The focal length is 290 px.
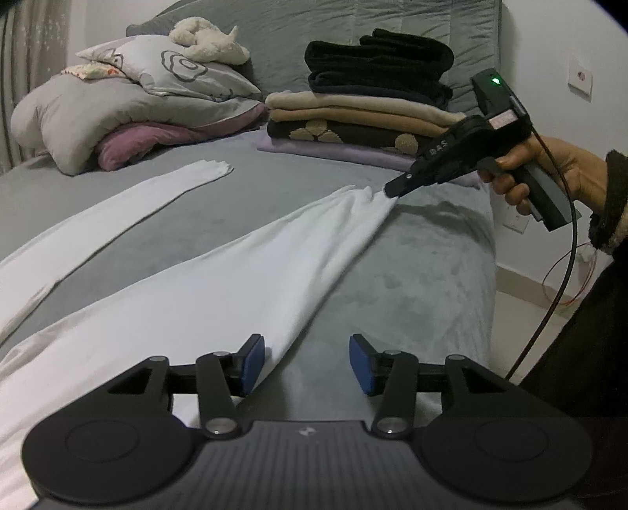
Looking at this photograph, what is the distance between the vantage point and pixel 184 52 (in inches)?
22.49

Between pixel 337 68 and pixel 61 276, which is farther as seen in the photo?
pixel 337 68

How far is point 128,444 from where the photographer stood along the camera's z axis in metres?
0.04

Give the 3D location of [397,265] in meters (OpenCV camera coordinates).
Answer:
(0.079, -0.005, 0.248)

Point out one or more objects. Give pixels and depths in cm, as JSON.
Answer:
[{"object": "grey bed", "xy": [412, 283], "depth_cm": 22.9}, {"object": "white long garment", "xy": [220, 275], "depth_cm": 22.0}]

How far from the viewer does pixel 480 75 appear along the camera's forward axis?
0.21 m

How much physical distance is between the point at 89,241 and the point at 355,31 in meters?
0.83

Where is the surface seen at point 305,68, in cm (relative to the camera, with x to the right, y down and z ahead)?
(-0.5, -59.9, 71.3)

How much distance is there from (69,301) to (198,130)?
59.0 centimetres

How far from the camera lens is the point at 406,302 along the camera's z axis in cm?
20.9

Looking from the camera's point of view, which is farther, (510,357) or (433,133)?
(510,357)

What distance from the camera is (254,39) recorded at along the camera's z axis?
28.80 inches

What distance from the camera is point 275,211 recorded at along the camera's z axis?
1.046ft

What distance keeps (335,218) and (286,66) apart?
2.370 feet

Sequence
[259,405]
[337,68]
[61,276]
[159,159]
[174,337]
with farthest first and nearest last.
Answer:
[159,159], [337,68], [61,276], [174,337], [259,405]

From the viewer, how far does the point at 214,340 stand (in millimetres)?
168

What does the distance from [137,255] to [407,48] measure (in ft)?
1.76

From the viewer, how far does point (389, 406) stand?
0.222 feet
